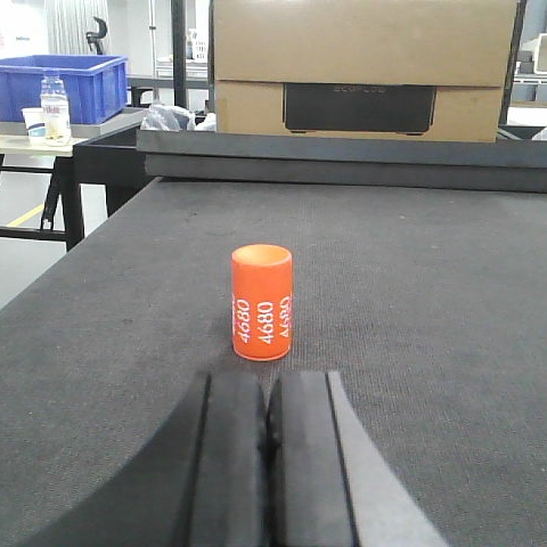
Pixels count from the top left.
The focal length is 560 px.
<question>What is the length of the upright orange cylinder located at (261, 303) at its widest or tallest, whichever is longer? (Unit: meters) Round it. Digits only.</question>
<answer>0.1</answer>
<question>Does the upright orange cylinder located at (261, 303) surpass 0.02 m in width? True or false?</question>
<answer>True.</answer>
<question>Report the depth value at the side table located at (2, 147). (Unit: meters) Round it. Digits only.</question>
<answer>1.4</answer>
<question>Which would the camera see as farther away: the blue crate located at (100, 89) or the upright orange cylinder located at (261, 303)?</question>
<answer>blue crate</answer>
